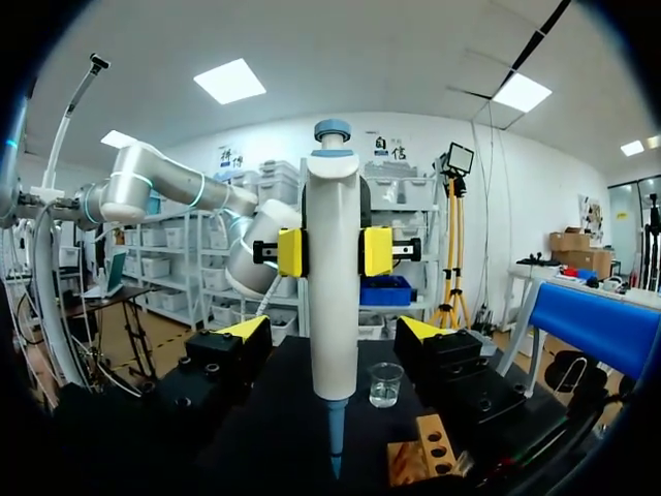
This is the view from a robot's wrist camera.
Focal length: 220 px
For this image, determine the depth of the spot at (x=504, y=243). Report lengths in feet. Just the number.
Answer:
7.0
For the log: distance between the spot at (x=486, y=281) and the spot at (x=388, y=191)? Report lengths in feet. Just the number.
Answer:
5.4
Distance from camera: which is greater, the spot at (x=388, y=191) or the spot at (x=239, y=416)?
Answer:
spot at (x=388, y=191)
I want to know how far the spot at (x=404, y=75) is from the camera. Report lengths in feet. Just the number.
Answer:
5.2
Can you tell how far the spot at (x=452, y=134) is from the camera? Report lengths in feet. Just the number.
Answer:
7.2
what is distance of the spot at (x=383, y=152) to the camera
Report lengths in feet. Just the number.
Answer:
7.5
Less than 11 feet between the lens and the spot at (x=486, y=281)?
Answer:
yes
